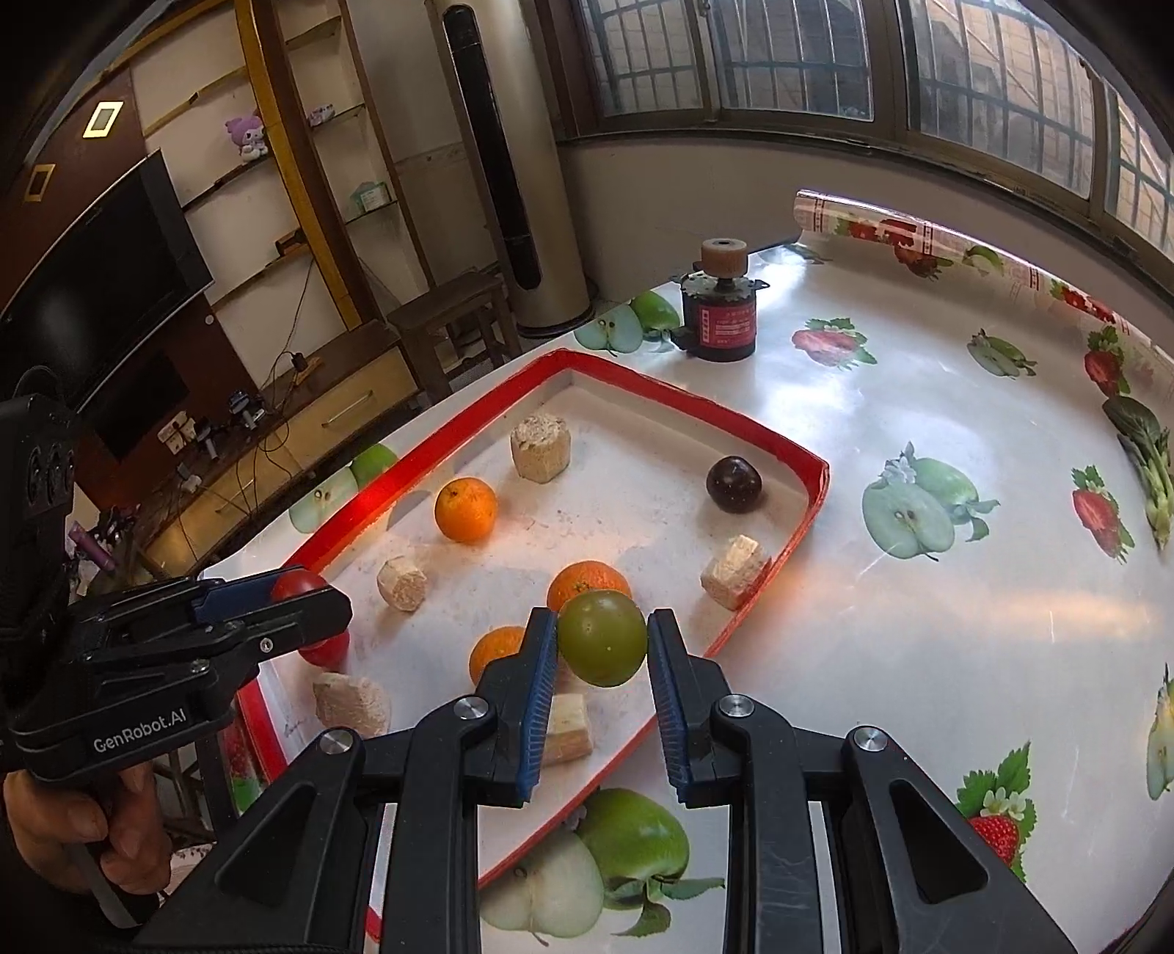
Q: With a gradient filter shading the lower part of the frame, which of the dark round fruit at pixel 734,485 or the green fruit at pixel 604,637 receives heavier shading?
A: the green fruit
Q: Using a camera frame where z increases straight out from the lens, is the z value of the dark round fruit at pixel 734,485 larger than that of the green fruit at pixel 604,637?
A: yes
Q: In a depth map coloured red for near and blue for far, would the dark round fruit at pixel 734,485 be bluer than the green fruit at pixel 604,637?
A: yes
